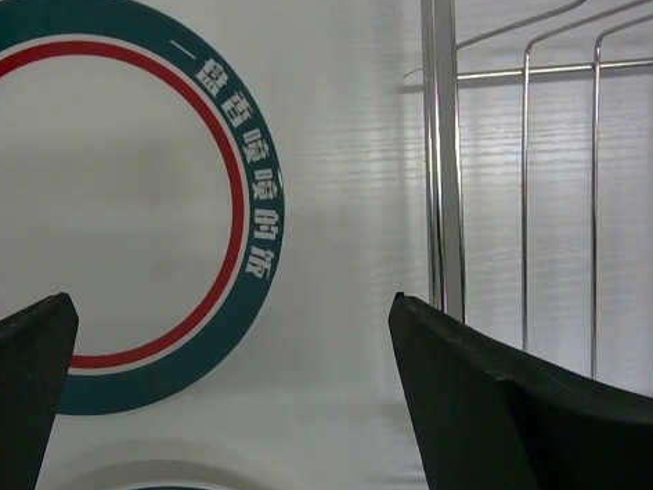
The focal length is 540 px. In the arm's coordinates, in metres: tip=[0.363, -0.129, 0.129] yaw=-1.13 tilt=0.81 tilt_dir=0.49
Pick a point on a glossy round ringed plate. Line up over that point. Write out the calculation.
Glossy round ringed plate: at (69, 144)
Going straight down, the gripper lands at: (249, 262)
Gap right in the image ~ -0.087 m
Gap up in the image ~ 0.057 m
Image right, in the arm's axes = (cos(yaw), sin(yaw)) = (cos(-1.13), sin(-1.13)) = (0.427, -0.904)
Image up, in the arm's axes = (-sin(yaw), cos(yaw)) = (0.904, 0.427)
Move = gap right * image right + gap up * image up = -0.087 * (0.427, -0.904) + 0.057 * (0.904, 0.427) = (0.014, 0.103) m
Goal = tip + move = (0.363, -0.129) + (0.014, 0.103) = (0.377, -0.026) m
Length of the move = sqrt(0.014**2 + 0.103**2) = 0.104 m
Lined up before the move (within 0.02 m)? 0.104 >= 0.02, so no
